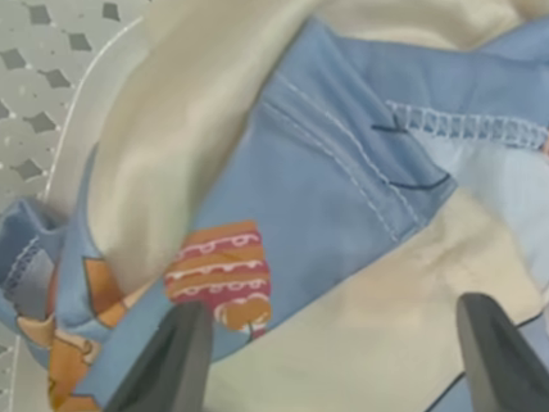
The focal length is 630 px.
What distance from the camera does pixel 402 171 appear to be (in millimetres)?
118

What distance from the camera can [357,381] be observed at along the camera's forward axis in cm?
12.3

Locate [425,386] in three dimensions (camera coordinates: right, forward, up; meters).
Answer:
(0.030, 0.126, -0.037)

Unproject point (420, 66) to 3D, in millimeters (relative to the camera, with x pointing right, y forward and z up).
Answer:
(28, 119, 27)

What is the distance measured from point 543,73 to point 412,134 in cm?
2.9

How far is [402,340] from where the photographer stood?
119 mm

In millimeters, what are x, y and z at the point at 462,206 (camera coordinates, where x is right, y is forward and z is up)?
(36, 119, 0)

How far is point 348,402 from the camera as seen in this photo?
126mm

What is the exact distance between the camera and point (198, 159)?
125mm

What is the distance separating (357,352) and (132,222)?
0.168ft

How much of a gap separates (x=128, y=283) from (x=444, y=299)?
2.52 inches

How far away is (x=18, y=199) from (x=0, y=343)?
0.041 meters

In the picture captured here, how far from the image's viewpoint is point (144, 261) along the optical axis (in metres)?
0.132

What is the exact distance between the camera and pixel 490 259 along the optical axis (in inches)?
4.68

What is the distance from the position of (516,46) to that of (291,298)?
0.215ft

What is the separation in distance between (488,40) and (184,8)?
0.205 feet

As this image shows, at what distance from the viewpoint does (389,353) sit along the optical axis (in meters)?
0.120

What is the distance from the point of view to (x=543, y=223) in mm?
120
